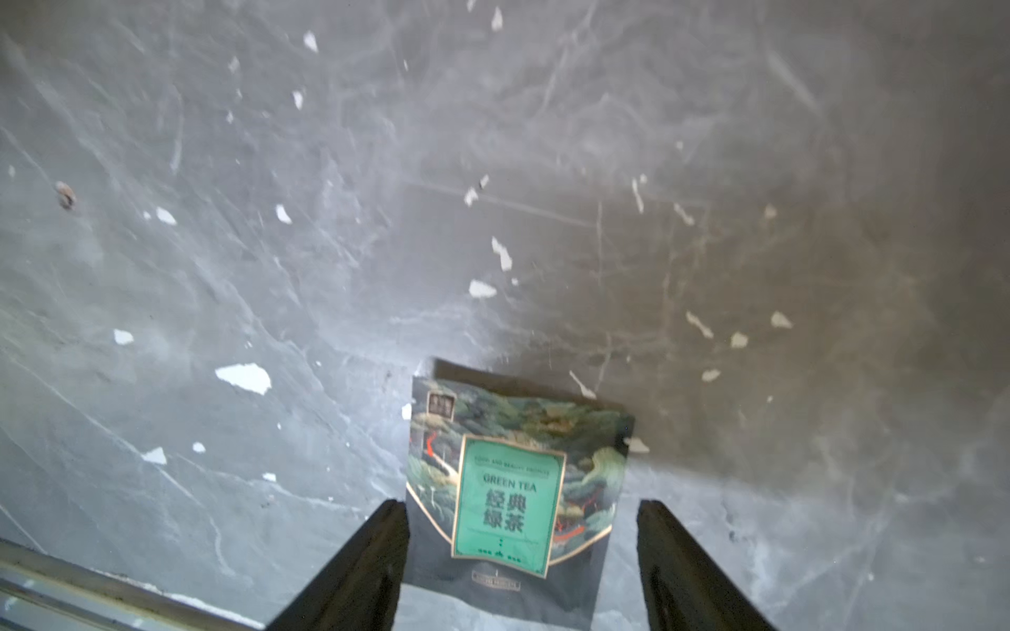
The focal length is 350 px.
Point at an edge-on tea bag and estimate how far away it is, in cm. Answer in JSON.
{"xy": [513, 463], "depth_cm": 12.9}
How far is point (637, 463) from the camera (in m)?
0.128
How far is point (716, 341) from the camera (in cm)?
11.6
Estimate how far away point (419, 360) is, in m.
0.135
